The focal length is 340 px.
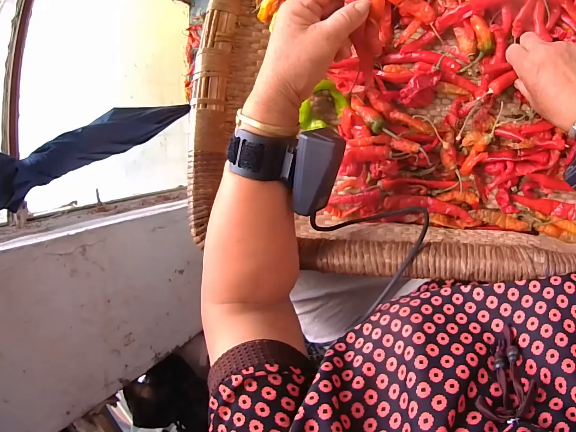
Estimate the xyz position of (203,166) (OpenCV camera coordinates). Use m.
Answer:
(-0.095, -0.051, 0.361)

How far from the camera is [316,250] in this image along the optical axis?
1.073 ft

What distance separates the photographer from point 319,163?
25.1 cm

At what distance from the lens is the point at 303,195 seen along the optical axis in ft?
0.886

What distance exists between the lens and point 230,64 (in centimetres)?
37.5

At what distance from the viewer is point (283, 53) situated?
0.757 feet

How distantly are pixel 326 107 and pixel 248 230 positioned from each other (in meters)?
0.207

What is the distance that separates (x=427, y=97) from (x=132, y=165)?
731mm

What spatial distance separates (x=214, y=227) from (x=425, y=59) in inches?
11.11

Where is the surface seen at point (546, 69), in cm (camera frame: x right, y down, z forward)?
(20.8, -12.0, 19.6)

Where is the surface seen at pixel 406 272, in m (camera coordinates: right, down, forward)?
(0.104, 0.053, 0.288)

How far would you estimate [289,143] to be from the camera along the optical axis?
0.866 ft

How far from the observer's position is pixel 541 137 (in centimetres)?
27.5

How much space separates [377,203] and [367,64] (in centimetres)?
16.2

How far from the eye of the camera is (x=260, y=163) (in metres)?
0.260

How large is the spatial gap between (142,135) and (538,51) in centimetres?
75.1

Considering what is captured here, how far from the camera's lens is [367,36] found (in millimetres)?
240
